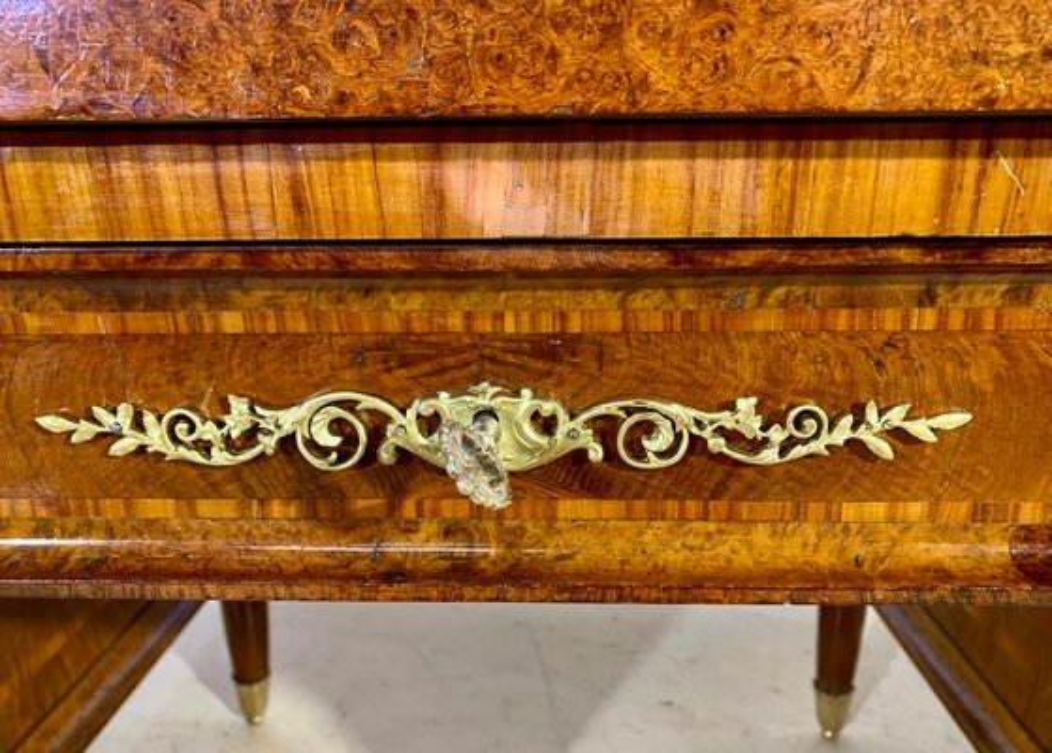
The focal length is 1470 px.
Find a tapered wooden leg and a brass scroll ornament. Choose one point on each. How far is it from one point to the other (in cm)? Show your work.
Tapered wooden leg: at (836, 663), depth ~ 108.1 cm
Brass scroll ornament: at (488, 430), depth ~ 68.4 cm
Gap in the image plane ~ 30.9 cm
Depth gap = 108.1 - 68.4 = 39.7 cm
Total distance = sqrt(gap in the image plane**2 + depth gap**2) = sqrt(30.9**2 + 39.7**2) = 50.3 cm
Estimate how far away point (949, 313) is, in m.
0.68
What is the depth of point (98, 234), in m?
0.67
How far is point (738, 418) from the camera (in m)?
0.69
